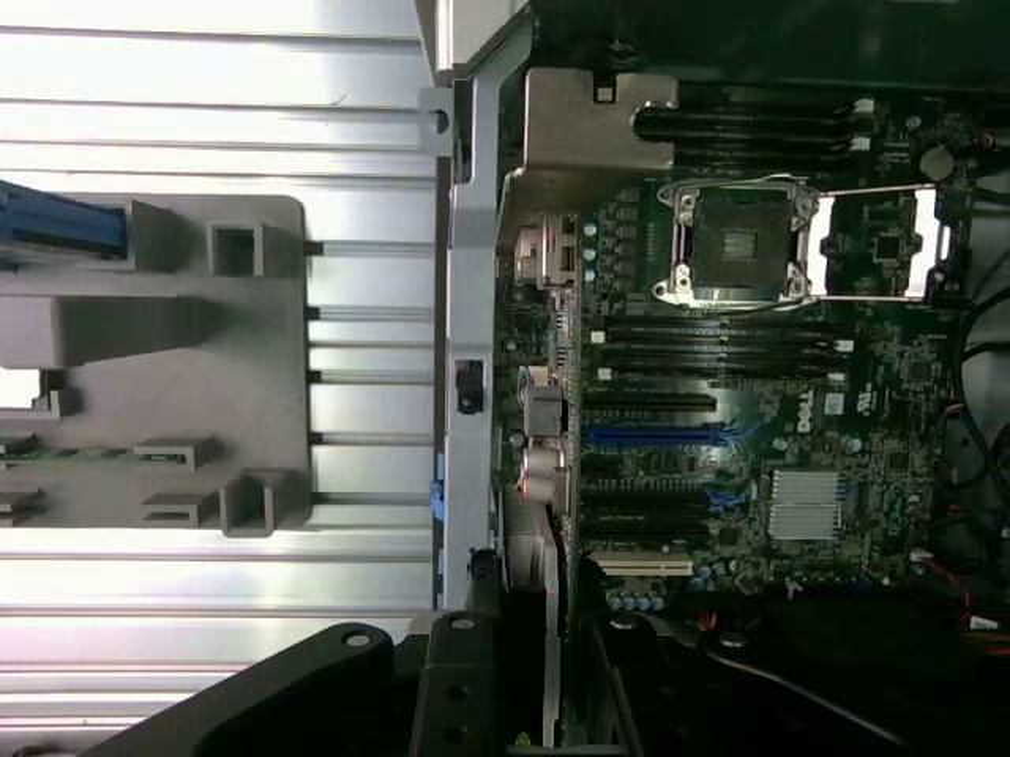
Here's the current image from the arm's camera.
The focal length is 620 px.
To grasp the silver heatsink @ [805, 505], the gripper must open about 4.5 cm.
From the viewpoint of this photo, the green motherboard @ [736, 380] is 37.9 cm away.
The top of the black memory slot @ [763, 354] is 2.1 cm above the table.
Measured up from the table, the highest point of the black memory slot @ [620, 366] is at 2.1 cm.
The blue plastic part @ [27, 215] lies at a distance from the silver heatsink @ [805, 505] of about 43.8 cm.
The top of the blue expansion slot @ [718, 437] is 2.0 cm above the table.
